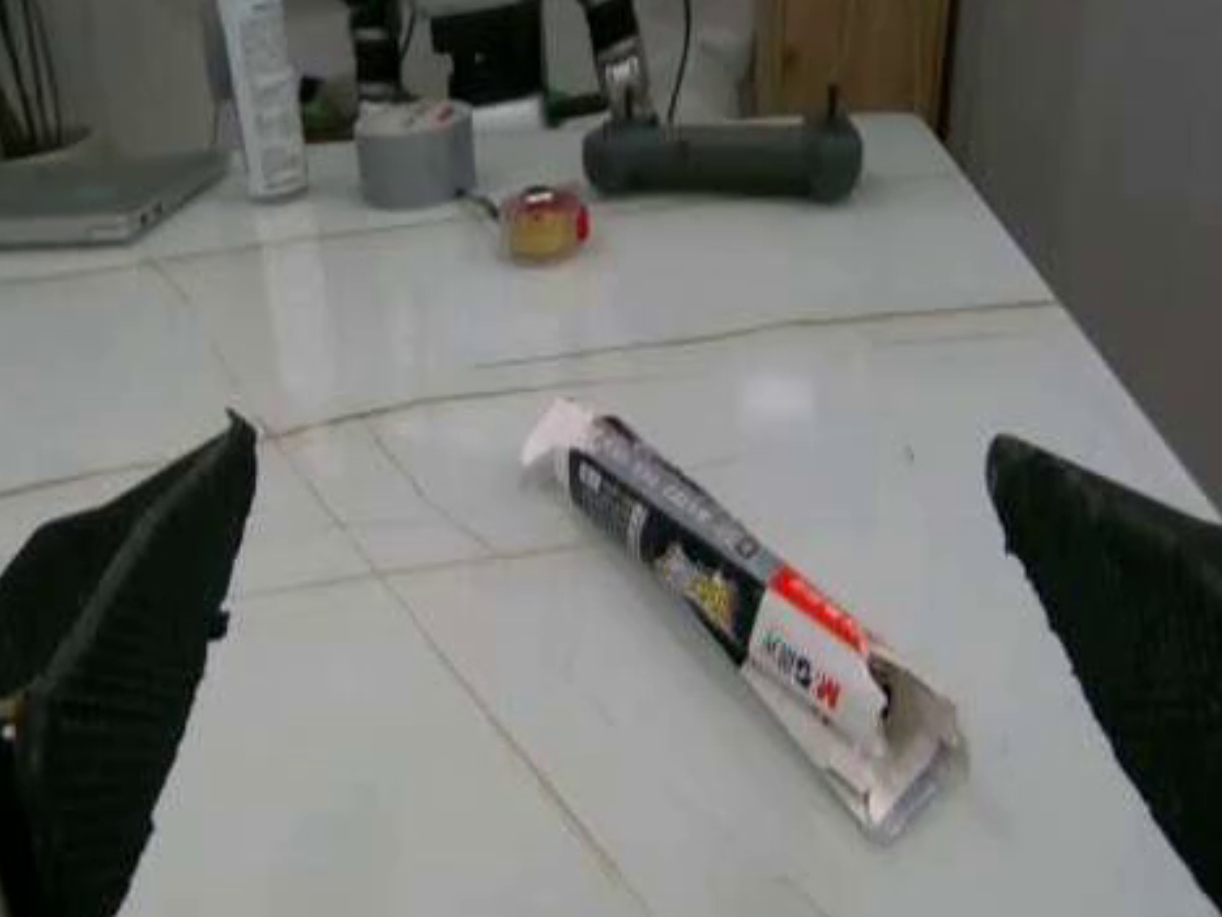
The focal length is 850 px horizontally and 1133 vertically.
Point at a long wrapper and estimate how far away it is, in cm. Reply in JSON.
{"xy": [855, 706], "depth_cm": 24.8}
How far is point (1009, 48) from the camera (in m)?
1.065
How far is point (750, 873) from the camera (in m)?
0.238
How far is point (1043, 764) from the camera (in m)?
0.254
